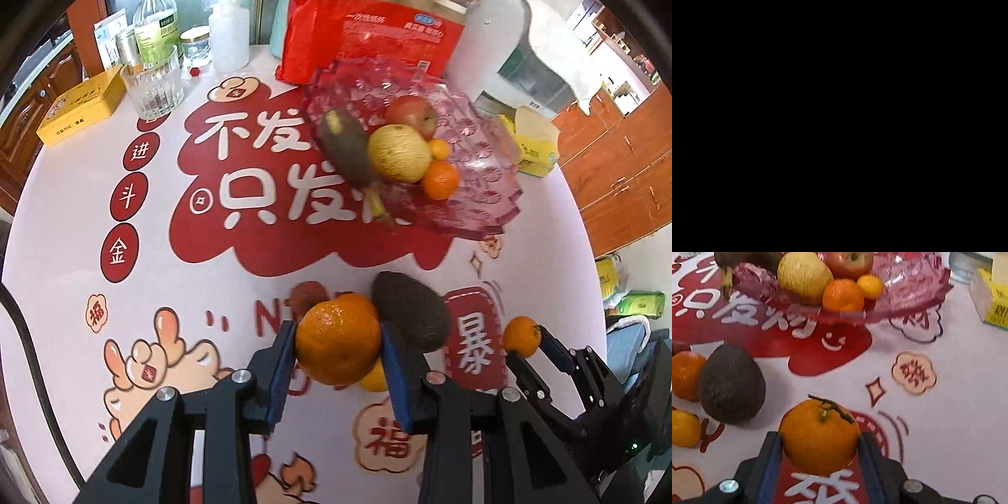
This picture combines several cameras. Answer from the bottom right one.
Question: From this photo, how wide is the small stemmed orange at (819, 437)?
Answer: 3.6 cm

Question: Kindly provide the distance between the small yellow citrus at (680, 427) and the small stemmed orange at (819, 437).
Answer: 12.9 cm

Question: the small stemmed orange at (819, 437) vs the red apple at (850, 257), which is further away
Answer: The red apple

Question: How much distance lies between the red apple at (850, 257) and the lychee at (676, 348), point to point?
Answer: 23.9 cm

